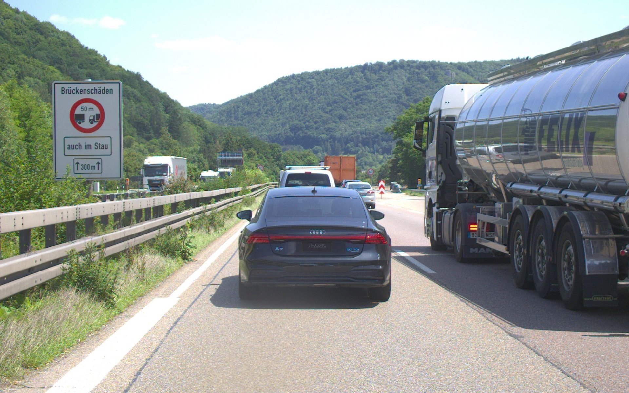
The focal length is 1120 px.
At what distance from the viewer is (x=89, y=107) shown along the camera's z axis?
2288 cm

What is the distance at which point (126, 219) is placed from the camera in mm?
19156

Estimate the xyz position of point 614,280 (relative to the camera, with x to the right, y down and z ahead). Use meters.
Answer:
(3.21, 0.93, 11.94)

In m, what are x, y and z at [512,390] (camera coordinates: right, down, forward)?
(1.47, 1.44, 8.22)

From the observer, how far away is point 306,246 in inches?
499

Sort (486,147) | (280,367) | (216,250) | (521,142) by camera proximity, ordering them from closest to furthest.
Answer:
(280,367)
(521,142)
(486,147)
(216,250)

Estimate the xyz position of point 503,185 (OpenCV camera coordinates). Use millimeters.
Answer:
(3496, -129, 20560)

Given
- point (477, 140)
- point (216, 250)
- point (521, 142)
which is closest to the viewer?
point (521, 142)

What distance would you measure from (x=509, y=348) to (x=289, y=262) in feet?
10.7

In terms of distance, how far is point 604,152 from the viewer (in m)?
12.5

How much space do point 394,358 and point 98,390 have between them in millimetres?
2694

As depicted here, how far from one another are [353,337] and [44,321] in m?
2.98

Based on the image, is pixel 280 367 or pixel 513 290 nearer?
pixel 280 367

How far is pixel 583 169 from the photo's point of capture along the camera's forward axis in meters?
13.6

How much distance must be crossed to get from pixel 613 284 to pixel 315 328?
3.31 meters

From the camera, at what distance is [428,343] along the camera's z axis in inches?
416

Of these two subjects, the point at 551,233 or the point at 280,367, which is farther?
the point at 551,233

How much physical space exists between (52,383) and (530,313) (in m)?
6.41

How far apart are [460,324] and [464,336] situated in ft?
2.92

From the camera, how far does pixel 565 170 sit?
569 inches

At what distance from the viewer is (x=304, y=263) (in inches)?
500

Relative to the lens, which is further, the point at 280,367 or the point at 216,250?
the point at 216,250

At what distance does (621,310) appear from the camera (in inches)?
474
